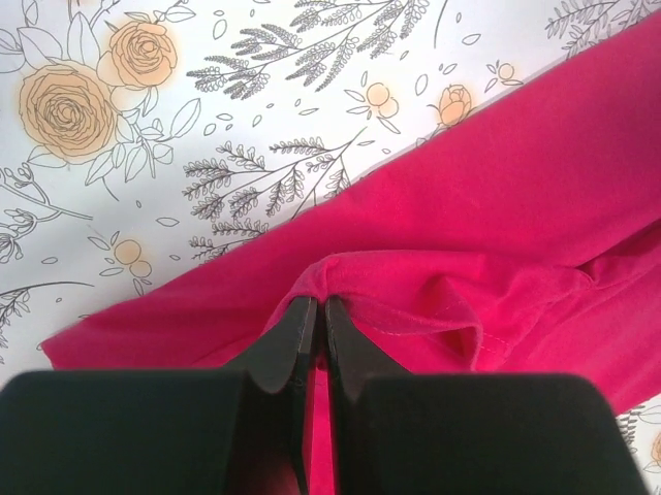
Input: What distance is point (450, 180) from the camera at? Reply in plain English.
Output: Looks like 7.7 inches.
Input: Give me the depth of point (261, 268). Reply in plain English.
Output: 7.6 inches.
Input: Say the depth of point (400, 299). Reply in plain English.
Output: It's 7.1 inches away.
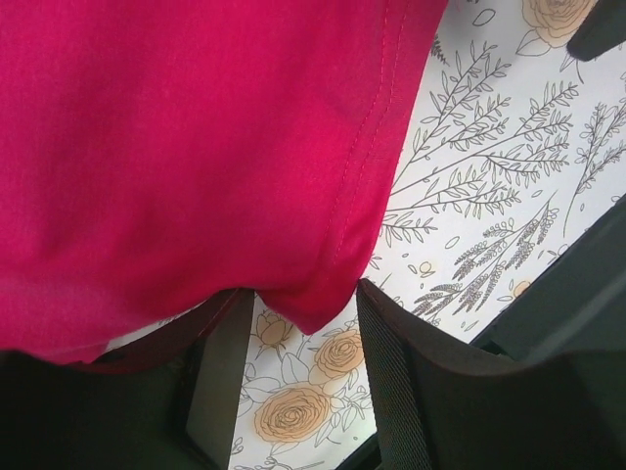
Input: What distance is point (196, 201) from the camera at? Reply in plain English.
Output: Looks like 4.8 inches.
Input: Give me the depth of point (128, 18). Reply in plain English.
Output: 3.8 inches.
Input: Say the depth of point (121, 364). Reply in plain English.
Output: It's 2.6 inches away.
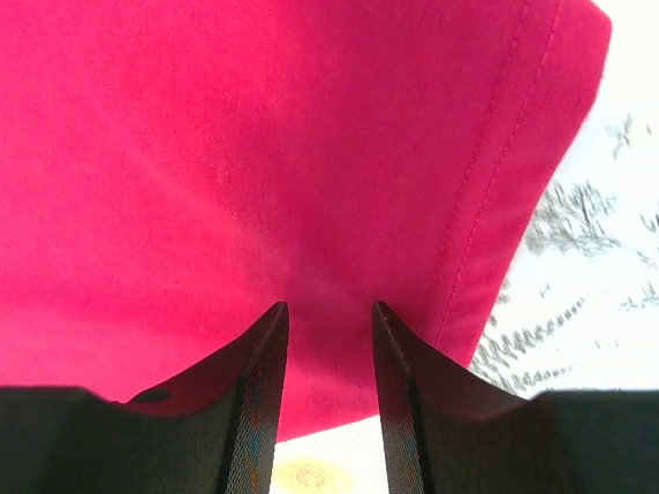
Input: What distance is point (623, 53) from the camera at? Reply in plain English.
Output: Looks like 3.9 inches.
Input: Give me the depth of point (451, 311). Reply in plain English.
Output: 5.7 inches.
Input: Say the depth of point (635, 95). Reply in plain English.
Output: It's 4.1 inches away.
